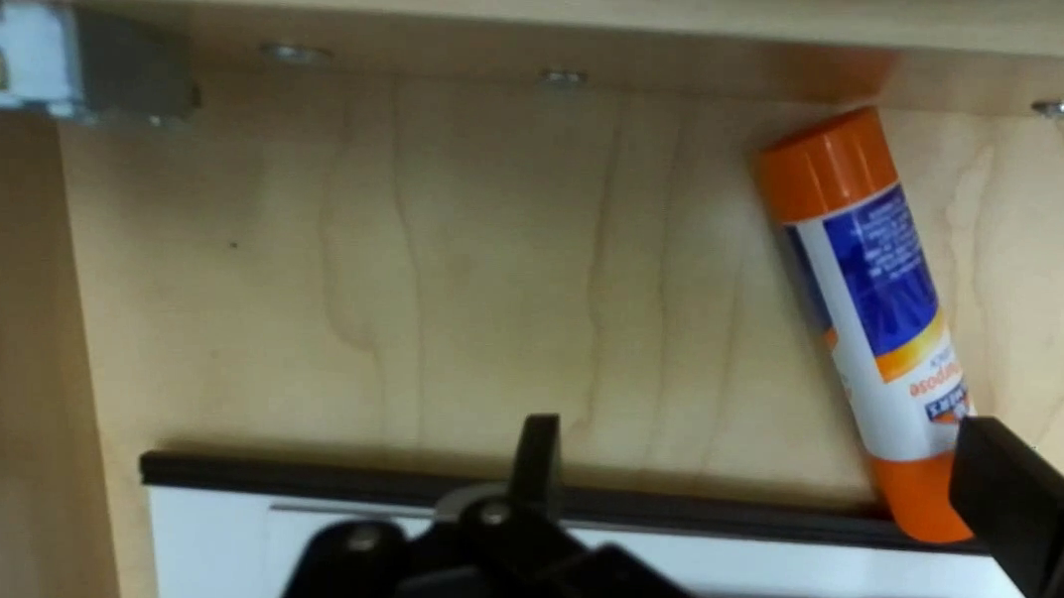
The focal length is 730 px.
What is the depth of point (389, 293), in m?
0.18
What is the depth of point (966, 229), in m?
0.18
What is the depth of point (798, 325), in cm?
18.6
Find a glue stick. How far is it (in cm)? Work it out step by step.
Position in the image: (874, 297)
Edges: (810, 128), (947, 542)
Apparent size = sqrt((947 - 810)**2 + (542 - 128)**2) = 436 px
True size ~ 10.5 cm
Distance from the camera = focal length * true size / apparent size = 730 * 10.5 / 436 = 17.6 cm
